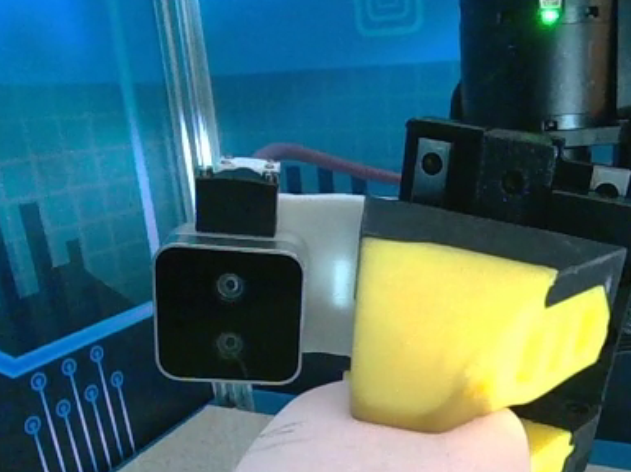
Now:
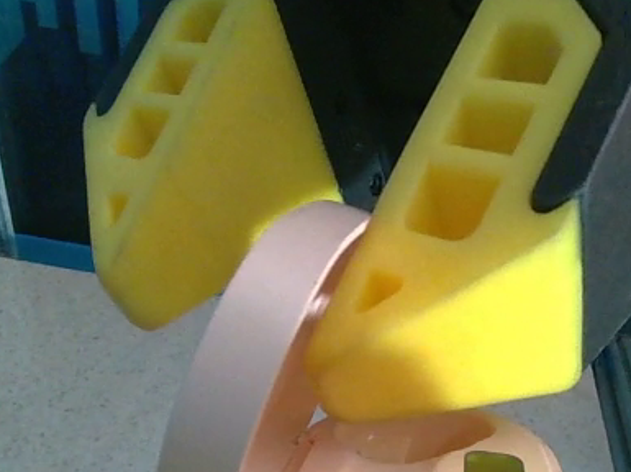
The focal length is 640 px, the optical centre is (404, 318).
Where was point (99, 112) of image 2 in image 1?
moved
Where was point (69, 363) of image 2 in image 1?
out of view
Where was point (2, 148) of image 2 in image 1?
hidden
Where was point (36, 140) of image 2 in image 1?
hidden
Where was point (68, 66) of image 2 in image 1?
hidden
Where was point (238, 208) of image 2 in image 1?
hidden
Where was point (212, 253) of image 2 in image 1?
hidden
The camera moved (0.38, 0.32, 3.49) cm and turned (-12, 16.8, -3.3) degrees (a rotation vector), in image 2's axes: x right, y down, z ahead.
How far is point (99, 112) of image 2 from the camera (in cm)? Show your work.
In image 1: it moved, so can't triangulate
Depth by eye ≈ 11.5 cm
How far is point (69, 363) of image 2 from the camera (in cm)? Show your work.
In image 1: out of view, so can't triangulate
Depth by eye ≈ 55.4 cm
